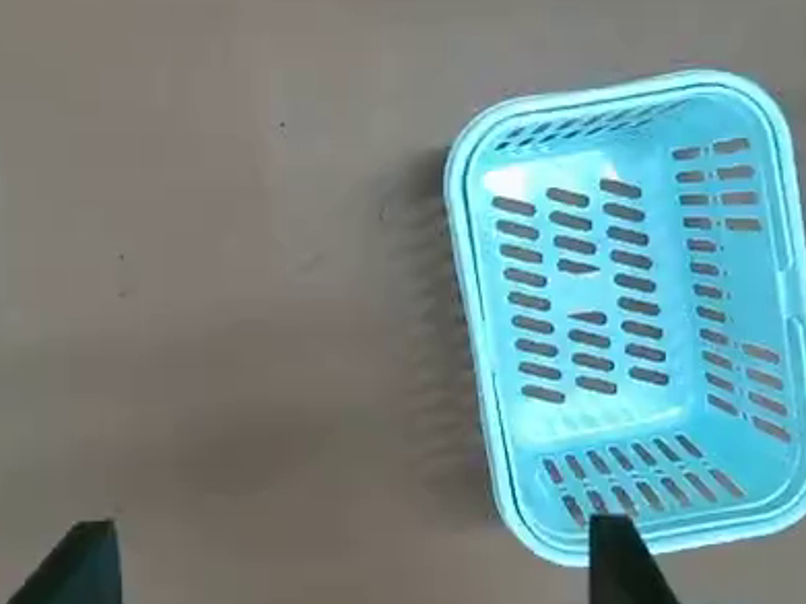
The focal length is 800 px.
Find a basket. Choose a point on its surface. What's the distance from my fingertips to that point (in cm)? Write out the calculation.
Where the fingertips would meet: pixel (360, 524), depth ~ 15.6 cm
Basket: pixel (629, 231), depth ~ 59.9 cm
Forward = object depth - fingertip depth = 59.9 - 15.6 = 44.3 cm
Right of the fingertips ~ 17.7 cm
Down from the fingertips ~ -6.4 cm
Straight-line distance = sqrt(forward**2 + right**2 + down**2) = sqrt(44.3**2 + 17.7**2 + (-6.4)**2) = 48.1 cm
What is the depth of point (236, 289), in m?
0.598
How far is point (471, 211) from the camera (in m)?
0.454
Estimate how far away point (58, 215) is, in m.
0.592
